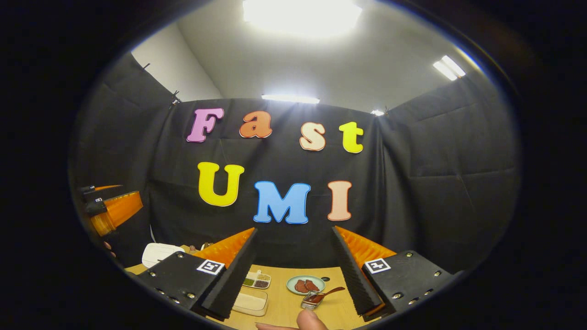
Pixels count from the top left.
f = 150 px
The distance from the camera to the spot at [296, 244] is 879 millimetres.
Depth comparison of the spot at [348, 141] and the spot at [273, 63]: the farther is the spot at [273, 63].
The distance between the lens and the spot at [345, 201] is 963 millimetres.
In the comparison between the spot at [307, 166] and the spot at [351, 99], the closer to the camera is the spot at [307, 166].
